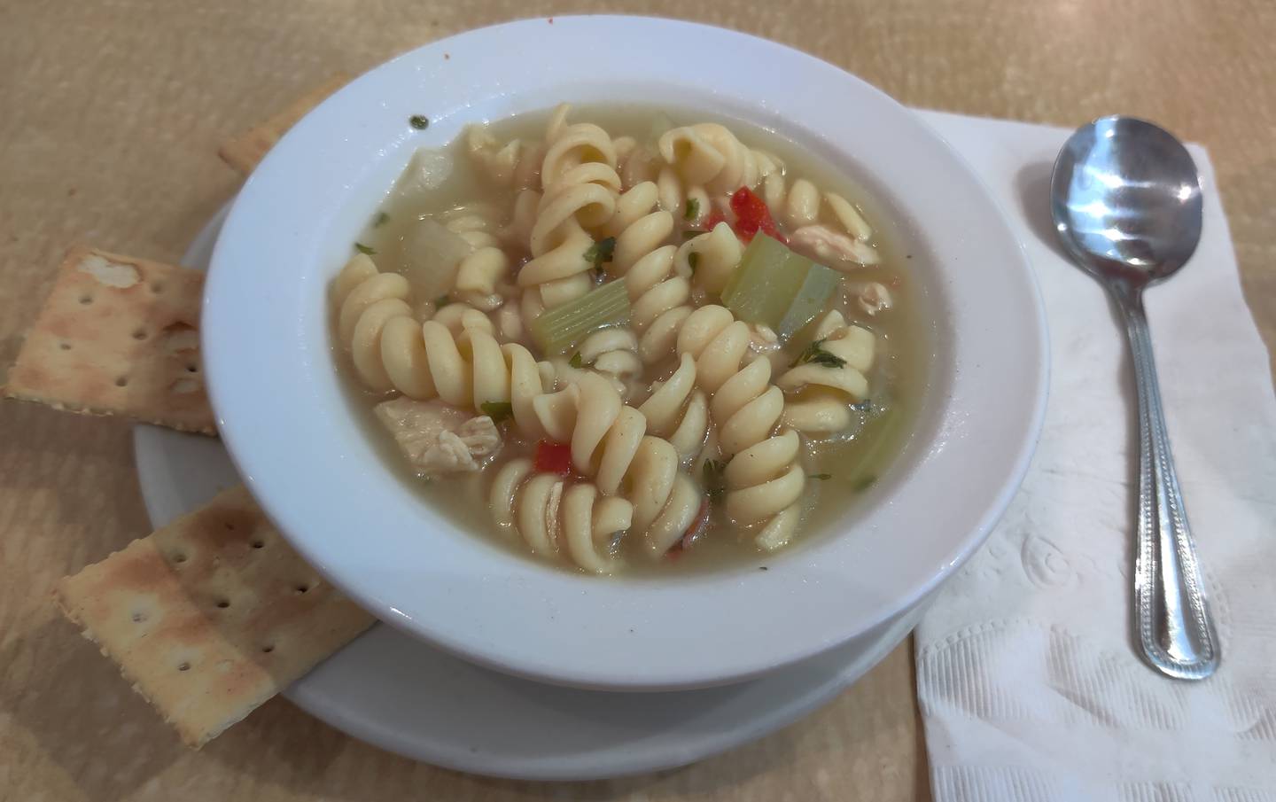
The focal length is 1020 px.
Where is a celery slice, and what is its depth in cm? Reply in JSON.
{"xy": [777, 286], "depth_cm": 24.0}
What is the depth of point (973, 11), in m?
0.394
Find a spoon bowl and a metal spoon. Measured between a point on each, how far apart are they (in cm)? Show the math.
Spoon bowl: pixel (1127, 199), depth ≈ 30.4 cm
Metal spoon: pixel (1131, 254), depth ≈ 29.4 cm
Difference in the image plane ≈ 1.8 cm
Depth difference = 30.4 - 29.4 = 1.0 cm
Straight-line distance = √(difference in the image plane² + depth difference²) = √(1.8² + 1.0²) = 2.1 cm
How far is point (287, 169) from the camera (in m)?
0.231
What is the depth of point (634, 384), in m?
0.234
